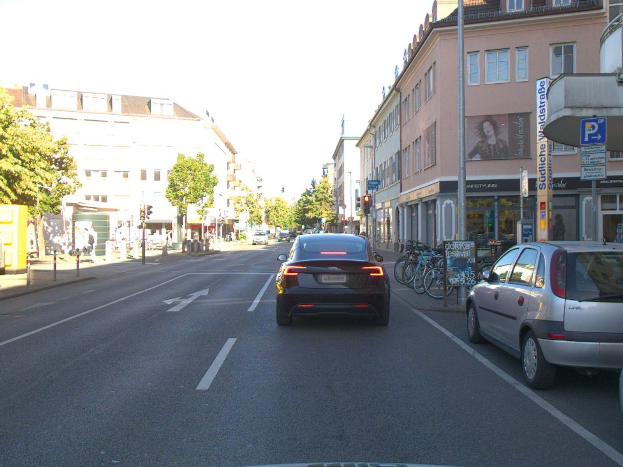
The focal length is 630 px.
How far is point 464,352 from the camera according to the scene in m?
7.97

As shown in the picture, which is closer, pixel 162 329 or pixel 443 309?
pixel 162 329

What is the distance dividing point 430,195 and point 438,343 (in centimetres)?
2602

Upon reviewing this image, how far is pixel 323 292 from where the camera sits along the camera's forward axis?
9455 mm

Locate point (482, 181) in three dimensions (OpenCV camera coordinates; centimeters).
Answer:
(836, -242, 3053)

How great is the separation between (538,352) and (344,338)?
3277mm

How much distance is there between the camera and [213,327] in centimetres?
996

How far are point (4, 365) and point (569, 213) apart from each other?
27.2 meters

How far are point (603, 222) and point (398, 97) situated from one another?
17.5 m

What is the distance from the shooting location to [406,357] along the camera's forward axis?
7.75 meters

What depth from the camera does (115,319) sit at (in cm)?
1110

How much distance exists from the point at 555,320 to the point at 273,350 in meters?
3.59

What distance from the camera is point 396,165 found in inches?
1813

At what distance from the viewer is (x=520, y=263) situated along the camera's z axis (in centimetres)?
709

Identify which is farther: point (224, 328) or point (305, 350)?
point (224, 328)

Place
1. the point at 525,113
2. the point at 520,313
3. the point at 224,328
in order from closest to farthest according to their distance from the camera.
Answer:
the point at 520,313 < the point at 224,328 < the point at 525,113

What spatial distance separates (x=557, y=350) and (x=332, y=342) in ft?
11.6

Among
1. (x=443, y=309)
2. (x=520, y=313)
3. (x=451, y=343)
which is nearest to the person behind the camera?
(x=520, y=313)

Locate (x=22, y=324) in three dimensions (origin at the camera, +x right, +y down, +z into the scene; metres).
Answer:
(-4.95, 1.49, 10.89)

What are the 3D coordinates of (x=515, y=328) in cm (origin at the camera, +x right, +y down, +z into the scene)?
(225, 99, 688)

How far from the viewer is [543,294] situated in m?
6.21

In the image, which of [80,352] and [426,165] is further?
[426,165]

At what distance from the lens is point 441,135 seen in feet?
103
